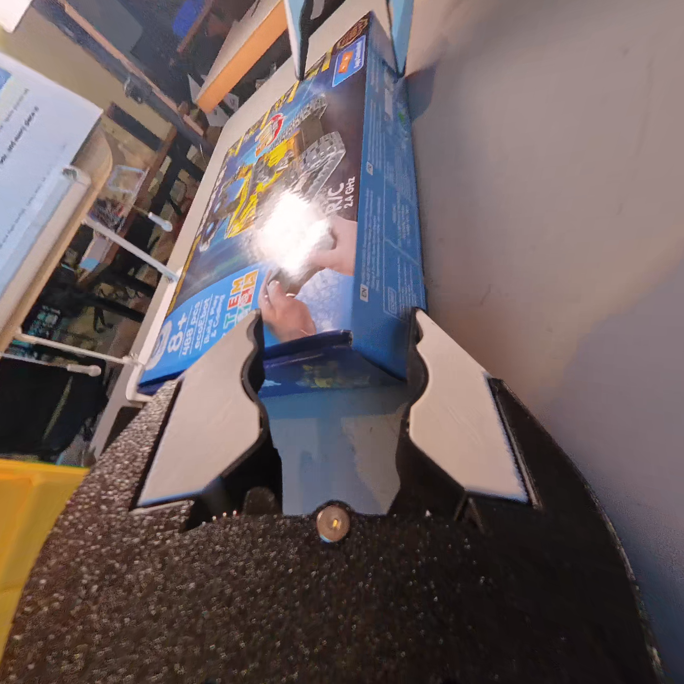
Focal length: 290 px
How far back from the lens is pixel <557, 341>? 5.2 inches
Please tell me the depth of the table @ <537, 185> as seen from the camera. 6.4 inches
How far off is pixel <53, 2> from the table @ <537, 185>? 32.9 inches
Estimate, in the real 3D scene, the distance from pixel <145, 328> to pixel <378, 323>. 20.5 inches
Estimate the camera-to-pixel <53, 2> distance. 19.1 inches
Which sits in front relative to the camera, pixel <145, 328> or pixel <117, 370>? Pixel <145, 328>
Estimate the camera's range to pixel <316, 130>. 8.4 inches
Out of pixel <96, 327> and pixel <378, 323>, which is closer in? Pixel <378, 323>
